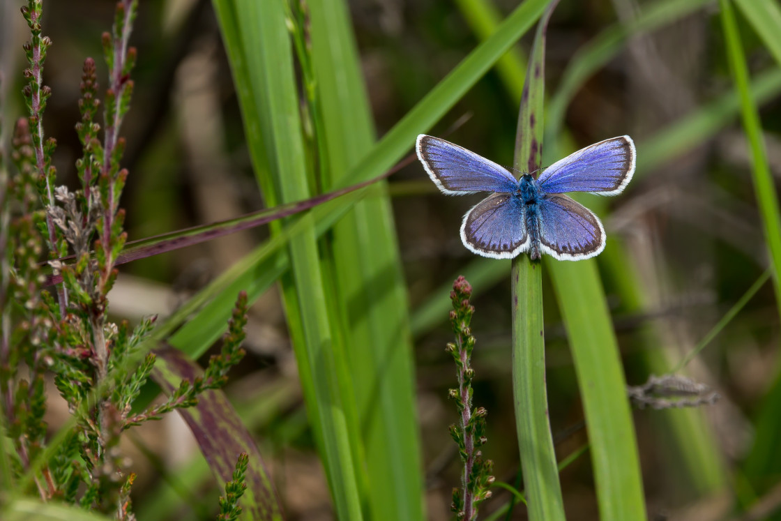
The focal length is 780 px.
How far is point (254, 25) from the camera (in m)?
0.106
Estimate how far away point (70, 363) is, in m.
0.083
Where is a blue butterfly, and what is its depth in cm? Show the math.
Location: (531, 199)
Edge pixels: (431, 180), (620, 192)
Apparent size = sqrt((620 - 431)**2 + (192 - 180)**2) = 189 px
Physical size ~ 2.7 cm
Depth = focal length * physical size / apparent size = 780 * 2.7 / 189 = 11.1 cm
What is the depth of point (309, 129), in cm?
11.1
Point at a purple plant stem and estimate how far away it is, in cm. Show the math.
Location: (40, 150)
Edge pixels: (31, 14), (63, 316)
Apparent size = sqrt((63 - 31)**2 + (316 - 14)**2) = 304 px
Physical size ~ 3.4 cm
Depth = focal length * physical size / apparent size = 780 * 3.4 / 304 = 8.7 cm
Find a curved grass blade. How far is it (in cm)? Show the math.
Location: (222, 227)
Edge pixels: (44, 282), (395, 170)
Apparent size = sqrt((395 - 44)**2 + (282 - 170)**2) = 368 px
Physical size ~ 4.6 cm
Depth = focal length * physical size / apparent size = 780 * 4.6 / 368 = 9.7 cm
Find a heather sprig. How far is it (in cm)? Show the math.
Location: (210, 372)
Edge pixels: (129, 427), (246, 293)
Apparent size = sqrt((246 - 129)**2 + (427 - 293)**2) = 178 px
Physical size ~ 2.0 cm
Depth = focal length * physical size / apparent size = 780 * 2.0 / 178 = 8.8 cm
